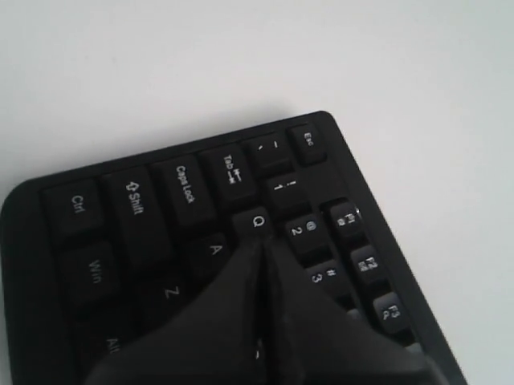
**Question:** What do the fingertips have to move, sideways, up/down and forward/back, to reach the keyboard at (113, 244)?
**Answer:** left 0.050 m, up 0.004 m and forward 0.020 m

**Question:** Find the left/right offset of the key at (132, 200) relative to the tips of the gripper.
**Answer:** left 0.046 m

**Question:** The key at (132, 200) relative to the end effector axis, up/down, as seen from the wrist camera?
**Answer:** up 0.016 m

